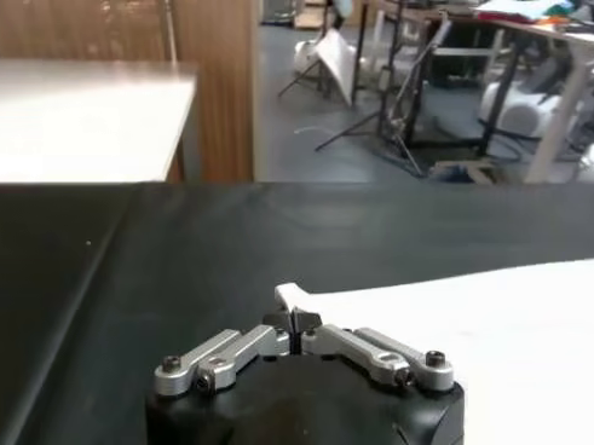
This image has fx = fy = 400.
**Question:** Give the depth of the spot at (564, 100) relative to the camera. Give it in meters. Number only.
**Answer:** 1.59

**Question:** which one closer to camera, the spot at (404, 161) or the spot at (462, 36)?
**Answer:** spot at (404, 161)

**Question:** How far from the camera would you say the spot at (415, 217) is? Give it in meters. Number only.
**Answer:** 0.43

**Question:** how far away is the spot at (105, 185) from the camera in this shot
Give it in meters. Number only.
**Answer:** 0.45

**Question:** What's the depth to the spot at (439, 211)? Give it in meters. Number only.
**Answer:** 0.45

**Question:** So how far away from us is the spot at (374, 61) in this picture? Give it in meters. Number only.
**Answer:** 3.31

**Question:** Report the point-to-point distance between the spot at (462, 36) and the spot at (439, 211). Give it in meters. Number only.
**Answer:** 3.76

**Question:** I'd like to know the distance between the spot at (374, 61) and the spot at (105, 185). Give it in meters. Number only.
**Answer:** 3.25

